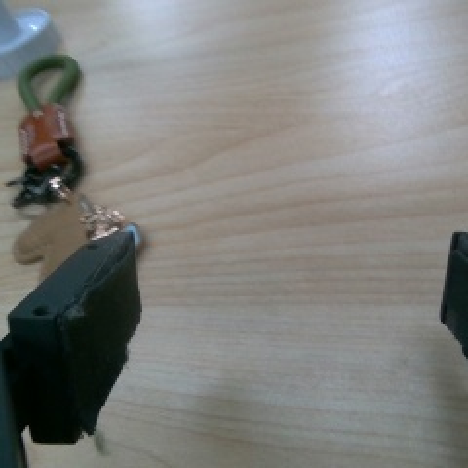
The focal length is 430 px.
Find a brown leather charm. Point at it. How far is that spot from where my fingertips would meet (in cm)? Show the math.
Where the fingertips would meet: pixel (290, 258), depth ≈ 11.2 cm
Brown leather charm: pixel (45, 131), depth ≈ 19.6 cm
Forward = object depth − fingertip depth = 19.6 − 11.2 = 8.4 cm
Right of the fingertips ≈ -10.6 cm
Down from the fingertips ≈ -5.4 cm
Distance = √(forward² + right² + down²) = √(8.4² + (-10.6)² + (-5.4)²) = 14.6 cm
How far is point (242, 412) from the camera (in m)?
0.11
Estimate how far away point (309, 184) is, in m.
0.16
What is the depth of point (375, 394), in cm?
10.9
